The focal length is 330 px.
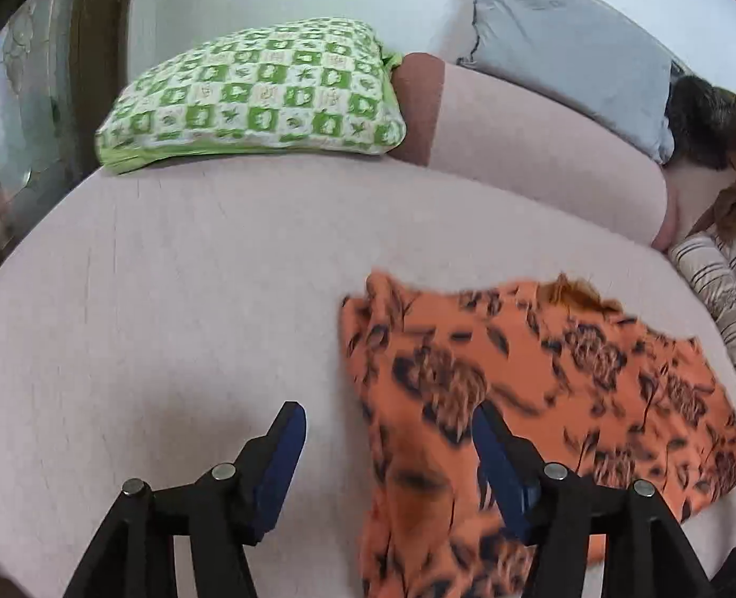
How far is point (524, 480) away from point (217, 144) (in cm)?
51.7

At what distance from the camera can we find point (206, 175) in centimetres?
34.7

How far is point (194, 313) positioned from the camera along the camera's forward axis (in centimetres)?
20.3

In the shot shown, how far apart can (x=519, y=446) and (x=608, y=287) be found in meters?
0.383

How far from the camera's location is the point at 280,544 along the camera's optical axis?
0.368 ft

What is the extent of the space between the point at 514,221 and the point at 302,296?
1.019ft

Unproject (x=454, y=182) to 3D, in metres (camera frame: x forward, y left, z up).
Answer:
(0.453, -0.126, 0.175)

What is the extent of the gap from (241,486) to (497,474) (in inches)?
2.76

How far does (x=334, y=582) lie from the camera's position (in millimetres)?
103

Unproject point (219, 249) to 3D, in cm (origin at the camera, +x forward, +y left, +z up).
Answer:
(25.1, 12.4, 4.3)

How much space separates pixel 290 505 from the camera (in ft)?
0.418

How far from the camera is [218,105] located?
366 millimetres

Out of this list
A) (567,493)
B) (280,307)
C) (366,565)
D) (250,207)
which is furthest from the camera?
(250,207)

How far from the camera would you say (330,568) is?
108mm

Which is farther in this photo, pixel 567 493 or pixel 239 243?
pixel 239 243

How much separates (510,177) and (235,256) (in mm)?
555

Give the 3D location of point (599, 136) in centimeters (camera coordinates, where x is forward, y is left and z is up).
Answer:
(53.0, -51.2, 37.9)

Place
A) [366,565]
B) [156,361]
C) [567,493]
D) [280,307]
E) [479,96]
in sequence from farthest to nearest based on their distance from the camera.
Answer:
[479,96] > [280,307] > [156,361] > [366,565] > [567,493]

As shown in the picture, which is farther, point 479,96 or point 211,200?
point 479,96

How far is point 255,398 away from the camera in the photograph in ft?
0.550

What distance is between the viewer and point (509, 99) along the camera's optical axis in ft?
1.722

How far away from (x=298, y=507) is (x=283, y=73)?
1.643ft
